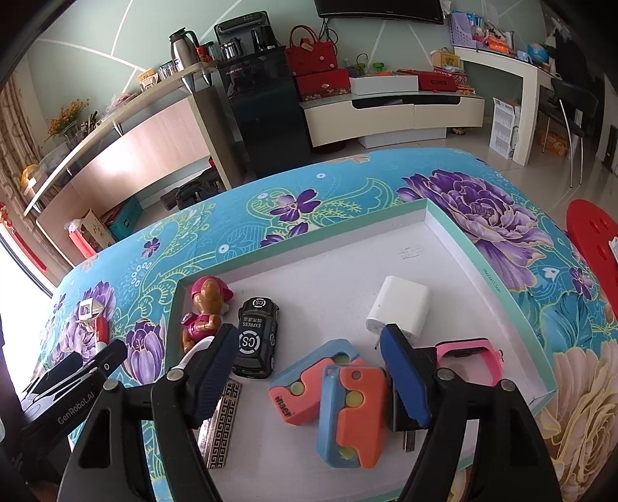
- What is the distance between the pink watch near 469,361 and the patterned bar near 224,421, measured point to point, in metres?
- 0.193 m
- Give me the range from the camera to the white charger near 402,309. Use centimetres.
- 15.9 cm
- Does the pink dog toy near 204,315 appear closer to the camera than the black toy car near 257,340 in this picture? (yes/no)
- no
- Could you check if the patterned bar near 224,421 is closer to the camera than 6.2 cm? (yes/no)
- no
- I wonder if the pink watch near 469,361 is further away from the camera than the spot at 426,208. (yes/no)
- no
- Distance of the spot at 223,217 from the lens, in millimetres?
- 324 mm
